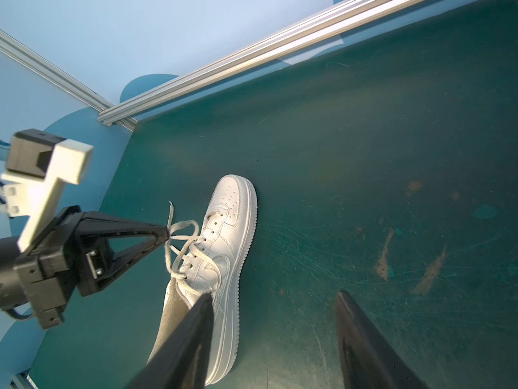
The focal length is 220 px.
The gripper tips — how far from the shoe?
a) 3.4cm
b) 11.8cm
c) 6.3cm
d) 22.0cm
d

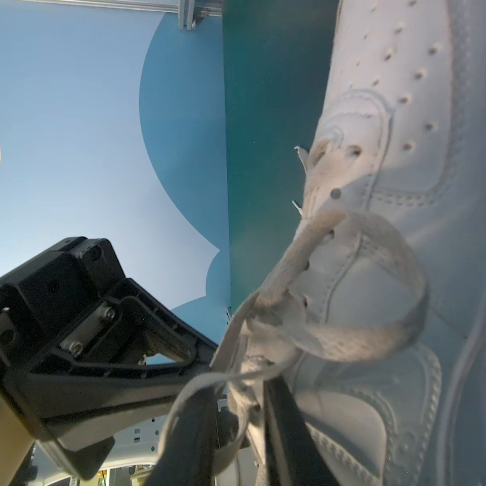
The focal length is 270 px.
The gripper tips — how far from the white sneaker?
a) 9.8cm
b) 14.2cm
a

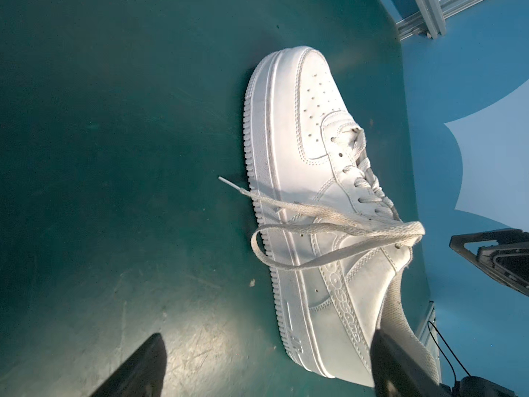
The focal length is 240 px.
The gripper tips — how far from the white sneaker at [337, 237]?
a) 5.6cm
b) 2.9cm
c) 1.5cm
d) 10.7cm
d

